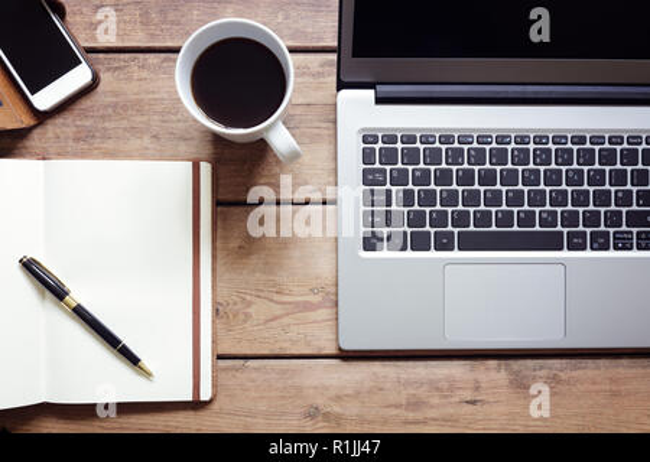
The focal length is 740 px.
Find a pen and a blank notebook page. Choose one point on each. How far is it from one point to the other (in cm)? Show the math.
Pen: at (81, 311), depth ≈ 64.2 cm
Blank notebook page: at (124, 279), depth ≈ 65.2 cm
Difference in the image plane ≈ 4.4 cm
Depth difference = 65.2 − 64.2 = 1.0 cm
Total distance = √(difference in the image plane² + depth difference²) = √(4.4² + 1.0²) = 4.5 cm
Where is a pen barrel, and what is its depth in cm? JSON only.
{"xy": [106, 334], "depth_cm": 64.4}
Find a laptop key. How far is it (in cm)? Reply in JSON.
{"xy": [510, 240], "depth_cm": 64.3}
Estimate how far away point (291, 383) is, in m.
0.67
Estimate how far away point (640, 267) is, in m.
0.65
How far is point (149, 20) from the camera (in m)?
0.68
